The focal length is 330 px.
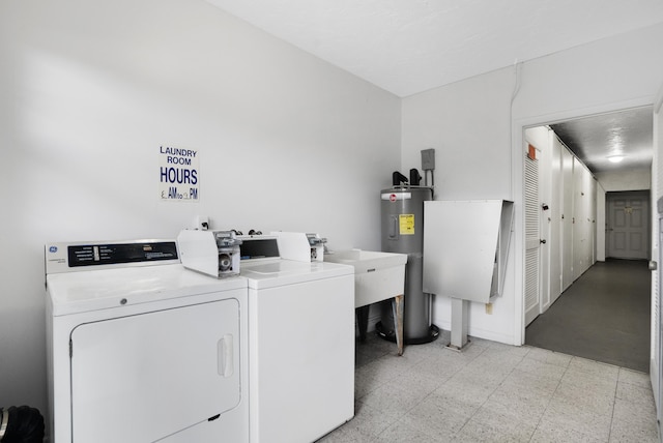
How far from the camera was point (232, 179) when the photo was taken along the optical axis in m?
2.46

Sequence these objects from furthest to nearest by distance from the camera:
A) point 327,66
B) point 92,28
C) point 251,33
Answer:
point 327,66, point 251,33, point 92,28

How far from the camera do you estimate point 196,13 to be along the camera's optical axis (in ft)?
7.35

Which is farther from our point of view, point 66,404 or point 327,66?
point 327,66

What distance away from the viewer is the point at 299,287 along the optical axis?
1.71m

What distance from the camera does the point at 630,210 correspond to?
10.2 meters

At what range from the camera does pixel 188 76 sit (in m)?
2.22

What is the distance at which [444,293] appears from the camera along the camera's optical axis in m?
3.28

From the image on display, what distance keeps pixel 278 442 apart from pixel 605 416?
2037mm

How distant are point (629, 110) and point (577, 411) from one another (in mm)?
2331

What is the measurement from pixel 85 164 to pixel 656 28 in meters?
4.07

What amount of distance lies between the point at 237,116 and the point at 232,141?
0.20m

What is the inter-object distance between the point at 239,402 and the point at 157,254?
3.26 feet

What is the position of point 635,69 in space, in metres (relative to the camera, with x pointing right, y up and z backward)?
(2.40, 1.20, -2.61)

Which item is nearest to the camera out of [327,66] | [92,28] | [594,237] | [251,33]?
[92,28]

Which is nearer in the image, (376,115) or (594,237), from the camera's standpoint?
(376,115)

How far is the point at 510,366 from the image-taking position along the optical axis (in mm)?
2777

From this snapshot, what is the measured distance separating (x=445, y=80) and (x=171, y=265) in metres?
3.25

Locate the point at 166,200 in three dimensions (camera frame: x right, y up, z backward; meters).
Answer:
(-1.06, 0.14, -2.12)

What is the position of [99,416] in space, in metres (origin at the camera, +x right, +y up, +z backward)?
(-0.83, -0.70, -1.19)

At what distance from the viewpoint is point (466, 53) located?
301cm

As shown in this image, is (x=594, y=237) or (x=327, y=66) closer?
(x=327, y=66)

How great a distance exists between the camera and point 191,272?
1780mm
